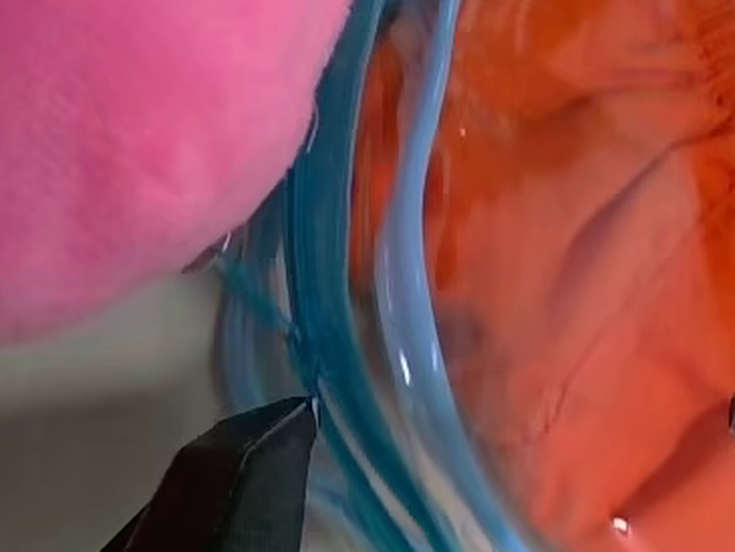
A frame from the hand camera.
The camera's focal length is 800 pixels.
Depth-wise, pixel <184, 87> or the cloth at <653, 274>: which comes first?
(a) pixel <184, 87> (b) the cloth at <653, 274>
(a)
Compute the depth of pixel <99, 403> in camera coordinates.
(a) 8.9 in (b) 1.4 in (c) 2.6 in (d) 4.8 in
(d)
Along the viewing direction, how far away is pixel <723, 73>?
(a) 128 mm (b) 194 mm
(b)
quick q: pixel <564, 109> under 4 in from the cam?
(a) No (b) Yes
(a)
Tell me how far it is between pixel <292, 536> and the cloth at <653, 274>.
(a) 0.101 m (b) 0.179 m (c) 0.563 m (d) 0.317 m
(a)
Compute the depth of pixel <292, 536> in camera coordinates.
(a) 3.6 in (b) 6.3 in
(a)
